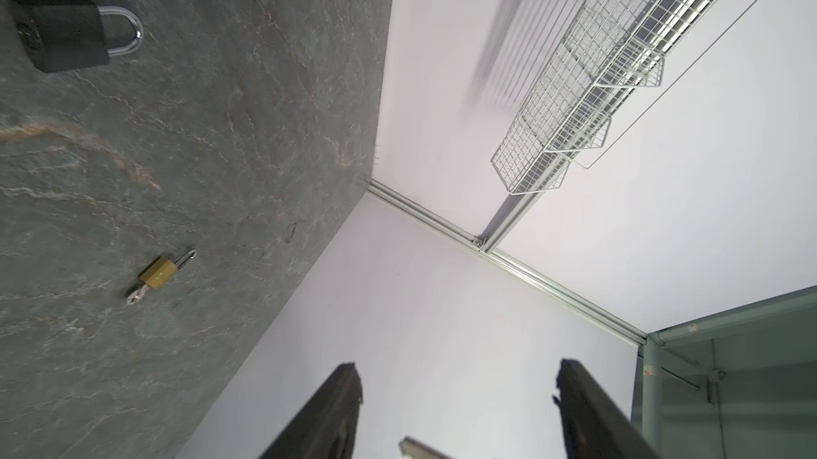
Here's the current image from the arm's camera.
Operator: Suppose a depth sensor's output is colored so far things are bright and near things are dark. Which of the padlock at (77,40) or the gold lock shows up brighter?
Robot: The gold lock.
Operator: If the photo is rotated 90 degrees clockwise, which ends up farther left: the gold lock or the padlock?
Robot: The gold lock.
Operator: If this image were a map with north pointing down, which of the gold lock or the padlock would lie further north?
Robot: The gold lock.
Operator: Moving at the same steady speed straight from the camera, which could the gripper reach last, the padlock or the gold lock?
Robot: The gold lock.
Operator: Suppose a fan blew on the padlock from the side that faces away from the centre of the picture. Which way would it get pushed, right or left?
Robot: Right.
